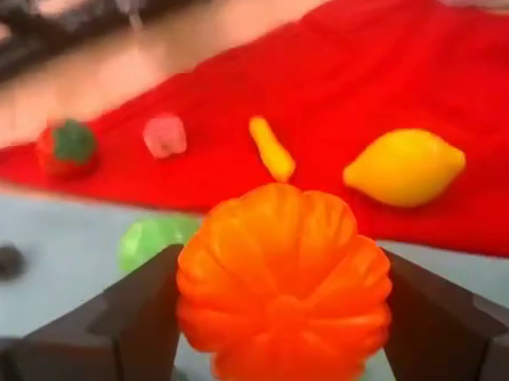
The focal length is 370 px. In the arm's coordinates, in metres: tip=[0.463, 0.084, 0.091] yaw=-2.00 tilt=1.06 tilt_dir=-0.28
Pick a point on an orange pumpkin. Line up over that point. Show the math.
Orange pumpkin: at (281, 290)
Spot straight below the gripper: (284, 268)
Error right in the picture ≈ 0.003 m
Error up in the picture ≈ -0.018 m
Picture right, in the arm's axes = (cos(yaw), sin(yaw)) = (cos(-2.00), sin(-2.00)) = (-0.416, -0.909)
Picture up, in the arm's axes = (-sin(yaw), cos(yaw)) = (0.909, -0.416)
Move = error right × picture right + error up × picture up = 0.003 × (-0.416, -0.909) + (-0.018) × (0.909, -0.416) = (-0.018, 0.005) m
Goal = tip + move = (0.463, 0.084) + (-0.018, 0.005) = (0.445, 0.089) m
Distance to move = √((-0.018)² + 0.005²) = 0.019 m
Lined up before the move (within 0.02 m)? 0.019 < 0.02, so yes
